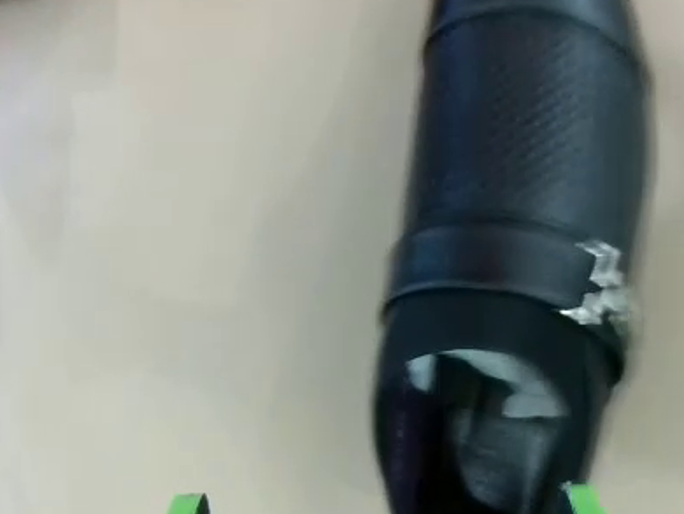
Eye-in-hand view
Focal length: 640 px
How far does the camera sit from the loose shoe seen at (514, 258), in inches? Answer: 7.0
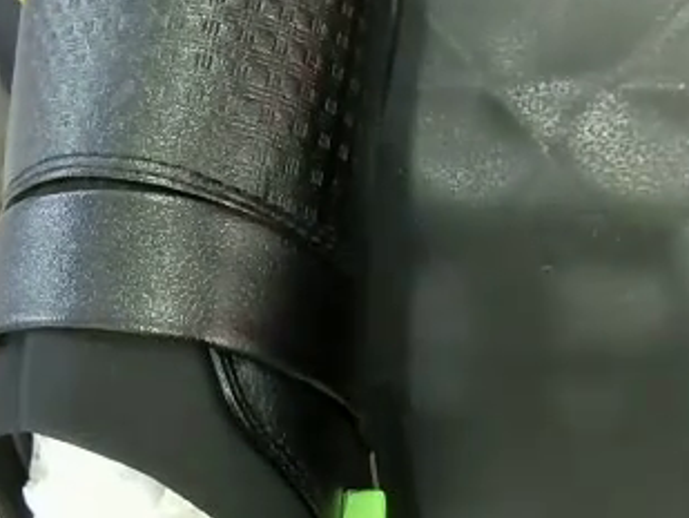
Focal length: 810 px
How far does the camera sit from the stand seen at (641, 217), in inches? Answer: 8.0
